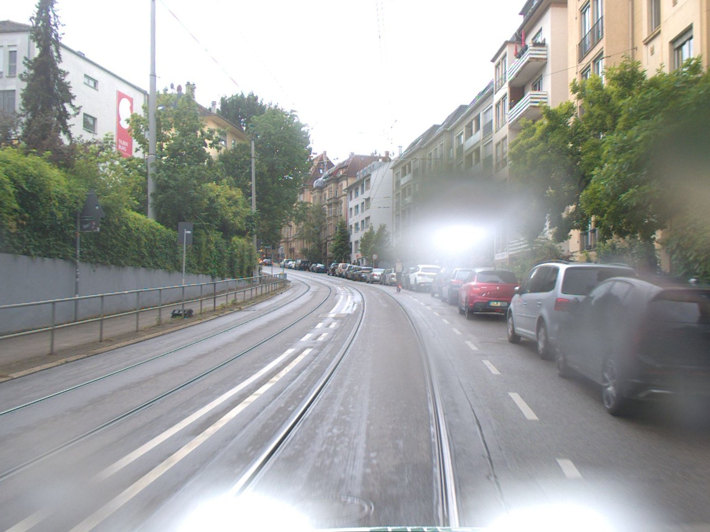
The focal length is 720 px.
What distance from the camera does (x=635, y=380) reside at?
7.11m

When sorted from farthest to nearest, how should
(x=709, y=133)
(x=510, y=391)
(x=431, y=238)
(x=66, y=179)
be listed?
(x=431, y=238)
(x=66, y=179)
(x=709, y=133)
(x=510, y=391)

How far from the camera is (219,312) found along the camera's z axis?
22.9m

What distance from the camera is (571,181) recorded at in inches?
844

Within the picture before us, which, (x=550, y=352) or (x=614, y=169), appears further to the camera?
(x=614, y=169)

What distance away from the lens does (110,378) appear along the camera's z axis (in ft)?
34.1

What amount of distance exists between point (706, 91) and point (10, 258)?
15.2 m

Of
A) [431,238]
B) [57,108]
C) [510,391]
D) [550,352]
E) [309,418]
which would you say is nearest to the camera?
[309,418]

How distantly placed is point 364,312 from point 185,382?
46.0ft

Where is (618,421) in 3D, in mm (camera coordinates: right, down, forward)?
(2650, 1495, 7109)

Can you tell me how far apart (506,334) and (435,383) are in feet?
24.6

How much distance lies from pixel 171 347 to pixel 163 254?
13.0 m

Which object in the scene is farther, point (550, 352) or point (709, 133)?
point (709, 133)

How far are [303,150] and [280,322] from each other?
6100cm

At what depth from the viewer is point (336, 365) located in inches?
432

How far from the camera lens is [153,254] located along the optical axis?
25.2 metres

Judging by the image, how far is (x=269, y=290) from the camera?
38.7m

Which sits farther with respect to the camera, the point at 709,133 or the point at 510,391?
the point at 709,133

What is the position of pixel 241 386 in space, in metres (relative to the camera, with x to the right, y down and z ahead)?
(-1.46, 1.48, 9.32)

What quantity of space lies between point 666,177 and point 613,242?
10.4m

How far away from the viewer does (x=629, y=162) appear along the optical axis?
55.8 ft

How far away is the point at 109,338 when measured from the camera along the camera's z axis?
1498 cm

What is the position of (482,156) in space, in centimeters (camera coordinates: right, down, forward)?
(1130, -929, 6302)
